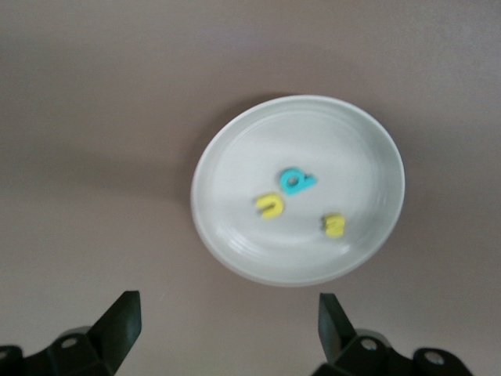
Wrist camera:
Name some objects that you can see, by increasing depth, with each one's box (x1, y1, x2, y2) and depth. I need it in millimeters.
- blue plastic letter: [279, 168, 317, 195]; 297 mm
- yellow plastic letter: [255, 193, 284, 219]; 307 mm
- yellow plastic letter: [323, 214, 345, 237]; 314 mm
- white plate: [191, 96, 405, 286]; 324 mm

